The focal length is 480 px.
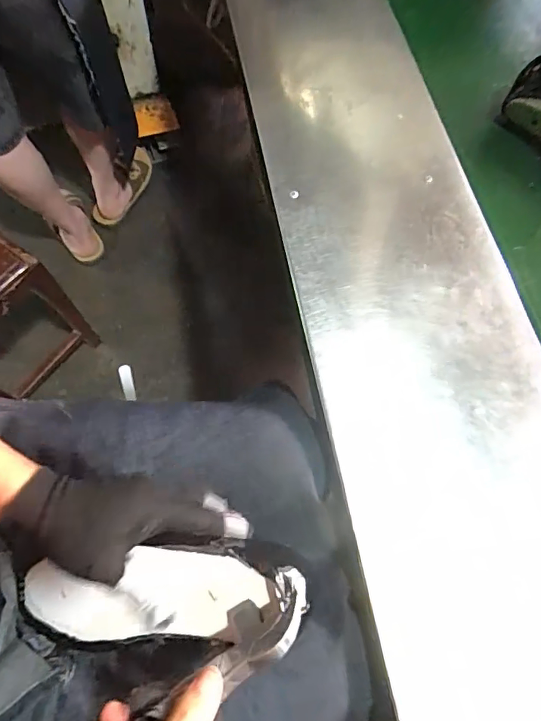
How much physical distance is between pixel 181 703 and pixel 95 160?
1.188 m

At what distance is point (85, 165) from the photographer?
117.0cm

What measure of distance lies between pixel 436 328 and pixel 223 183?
1129 millimetres

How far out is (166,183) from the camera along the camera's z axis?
1.409m

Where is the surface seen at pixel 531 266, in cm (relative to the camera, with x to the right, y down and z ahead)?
(30.0, -11.1, 53.5)

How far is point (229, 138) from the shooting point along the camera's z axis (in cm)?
141.6

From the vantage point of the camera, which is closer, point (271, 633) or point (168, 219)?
point (271, 633)

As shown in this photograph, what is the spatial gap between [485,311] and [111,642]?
44.0 cm

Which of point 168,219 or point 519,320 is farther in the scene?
point 168,219

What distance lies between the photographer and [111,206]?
126.0cm

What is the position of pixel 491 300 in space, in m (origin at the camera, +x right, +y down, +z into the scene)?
(0.222, -0.062, 0.471)

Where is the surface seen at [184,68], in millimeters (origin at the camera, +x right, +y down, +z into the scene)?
(-269, -918, 1435)

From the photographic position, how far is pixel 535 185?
0.588m

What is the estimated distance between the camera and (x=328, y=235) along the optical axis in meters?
0.503

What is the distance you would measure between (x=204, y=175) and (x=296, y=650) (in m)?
1.330

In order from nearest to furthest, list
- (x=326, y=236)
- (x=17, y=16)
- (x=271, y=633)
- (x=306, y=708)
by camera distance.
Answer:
1. (x=271, y=633)
2. (x=306, y=708)
3. (x=326, y=236)
4. (x=17, y=16)

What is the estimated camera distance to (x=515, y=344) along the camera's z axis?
1.502ft

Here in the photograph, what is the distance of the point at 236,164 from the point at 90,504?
1.264 m

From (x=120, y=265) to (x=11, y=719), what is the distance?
1.132 meters

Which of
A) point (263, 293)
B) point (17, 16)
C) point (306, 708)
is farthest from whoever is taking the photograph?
point (263, 293)

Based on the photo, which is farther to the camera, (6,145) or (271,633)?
(6,145)

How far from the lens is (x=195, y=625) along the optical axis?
14.62 inches

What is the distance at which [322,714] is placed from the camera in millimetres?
370
